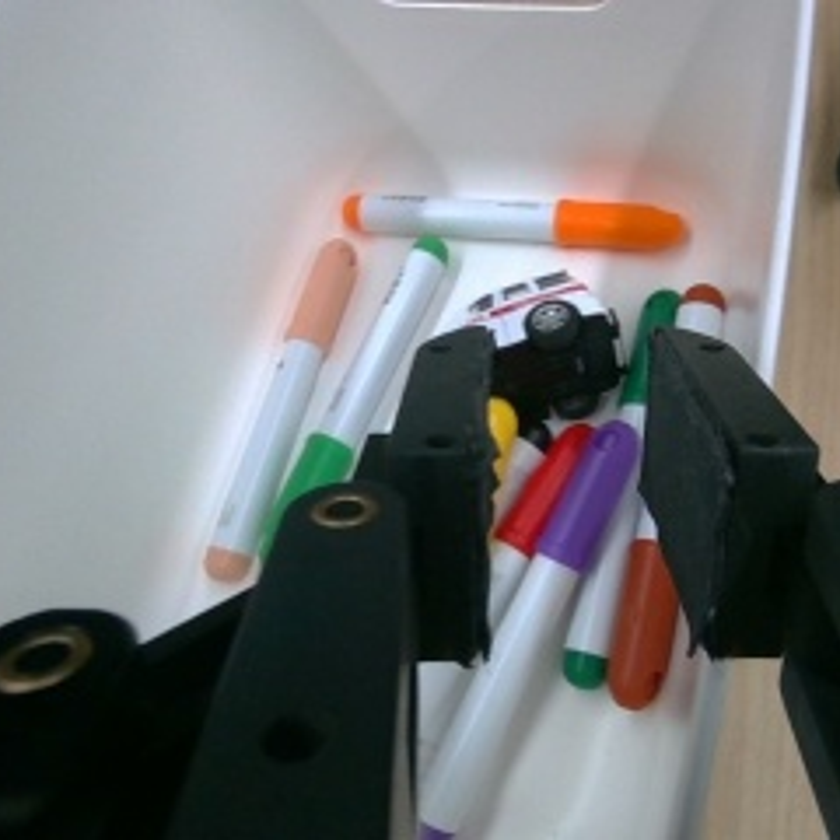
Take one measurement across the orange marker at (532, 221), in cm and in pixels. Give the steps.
Real span ~ 13.2 cm
Endpoints: (344, 210), (683, 230)
Span in the image = sqrt((683 - 344)**2 + (230 - 210)**2) = 340 px
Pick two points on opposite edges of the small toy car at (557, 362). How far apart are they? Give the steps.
Real span ~ 4.7 cm
Endpoints: (527, 282), (579, 419)
Span in the image = sqrt((579 - 527)**2 + (419 - 282)**2) = 147 px
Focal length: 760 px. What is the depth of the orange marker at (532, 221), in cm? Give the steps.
Distance = focal length * real span / span in the image = 760 * 13.2 / 340 = 29.5 cm
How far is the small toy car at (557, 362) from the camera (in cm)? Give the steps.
Distance = focal length * real span / span in the image = 760 * 4.7 / 147 = 24.3 cm
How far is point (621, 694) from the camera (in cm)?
21.4
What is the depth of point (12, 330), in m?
0.20
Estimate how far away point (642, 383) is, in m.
0.24
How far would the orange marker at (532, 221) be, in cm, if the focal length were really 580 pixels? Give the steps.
Distance = focal length * real span / span in the image = 580 * 13.2 / 340 = 22.5 cm
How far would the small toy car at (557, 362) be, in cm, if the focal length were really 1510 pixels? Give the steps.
Distance = focal length * real span / span in the image = 1510 * 4.7 / 147 = 48.3 cm
